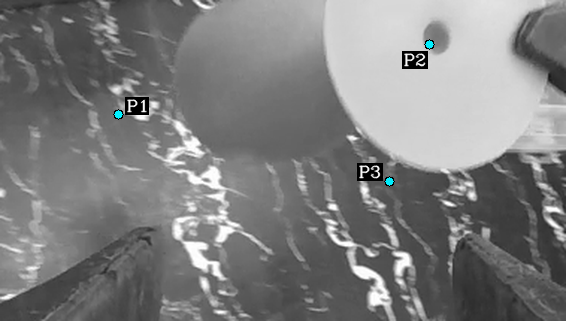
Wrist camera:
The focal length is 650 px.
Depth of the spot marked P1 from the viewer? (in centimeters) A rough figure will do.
57cm.
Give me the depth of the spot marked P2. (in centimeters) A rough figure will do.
Roughly 19cm.
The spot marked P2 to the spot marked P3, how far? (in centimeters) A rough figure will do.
approx 48cm
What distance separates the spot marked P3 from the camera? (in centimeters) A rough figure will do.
66cm or so.
